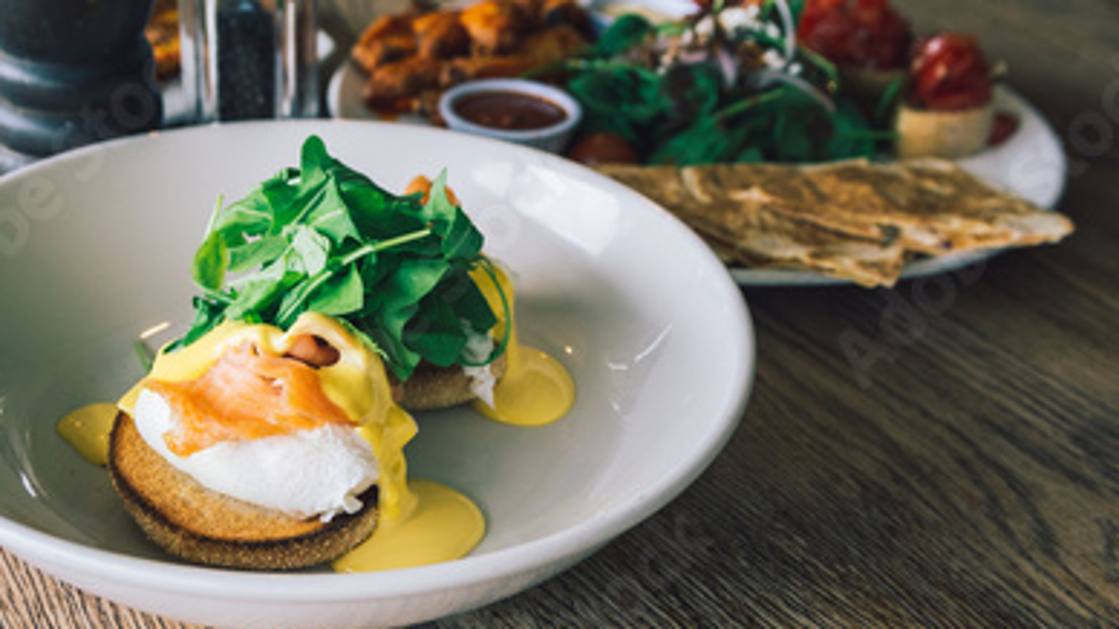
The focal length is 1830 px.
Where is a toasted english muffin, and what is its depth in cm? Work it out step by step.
Position in the image: (223, 515)
Edge pixels: (113, 480), (350, 549)
Size in pixels = √((350 − 113)² + (549 − 480)²) = 247 px
True size ≈ 7.0 cm
Depth = focal length × true size ÷ size in pixels = 1830 × 7.0 ÷ 247 = 51.9 cm
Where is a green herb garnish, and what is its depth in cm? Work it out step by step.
Position in the image: (347, 264)
Edge pixels: (206, 235), (483, 295)
Size in pixels = √((483 − 206)² + (295 − 235)²) = 283 px
True size ≈ 8.7 cm
Depth = focal length × true size ÷ size in pixels = 1830 × 8.7 ÷ 283 = 56.3 cm
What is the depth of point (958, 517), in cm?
58.6
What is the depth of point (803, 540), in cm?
57.2
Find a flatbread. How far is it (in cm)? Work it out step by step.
Position in the image: (843, 212)
Edge pixels: (607, 171), (1068, 229)
Size in pixels = √((1068 − 607)² + (229 − 171)²) = 465 px
True size ≈ 17.7 cm
Depth = focal length × true size ÷ size in pixels = 1830 × 17.7 ÷ 465 = 69.7 cm
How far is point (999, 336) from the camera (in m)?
0.676
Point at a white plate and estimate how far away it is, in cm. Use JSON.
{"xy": [125, 278], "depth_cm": 62.5}
